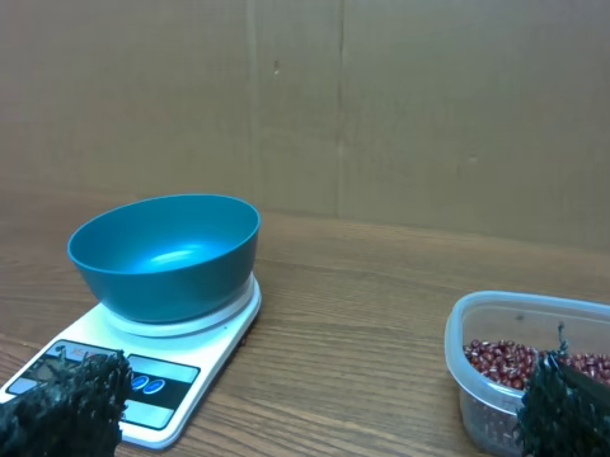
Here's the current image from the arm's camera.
The Euclidean distance from the gripper fingertips to the platform at pixel (217, 345) is 0.28 metres.
